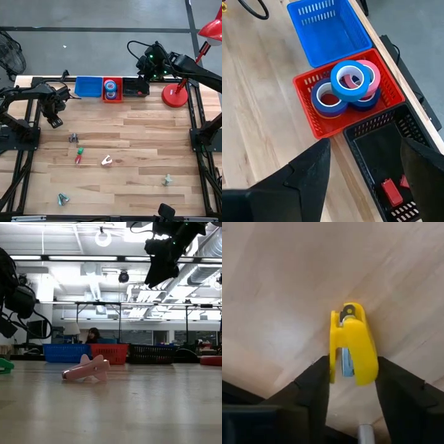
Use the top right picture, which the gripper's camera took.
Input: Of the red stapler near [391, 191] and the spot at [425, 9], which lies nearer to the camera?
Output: red stapler near [391, 191]
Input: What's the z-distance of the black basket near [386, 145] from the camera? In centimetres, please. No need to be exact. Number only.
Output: 34
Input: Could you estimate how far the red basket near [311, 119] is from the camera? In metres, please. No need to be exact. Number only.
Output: 0.31
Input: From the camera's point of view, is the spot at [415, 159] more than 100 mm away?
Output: no
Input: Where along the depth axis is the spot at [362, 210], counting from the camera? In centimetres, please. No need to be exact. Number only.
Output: 31
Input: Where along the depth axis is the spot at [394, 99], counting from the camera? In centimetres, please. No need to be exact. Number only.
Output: 33
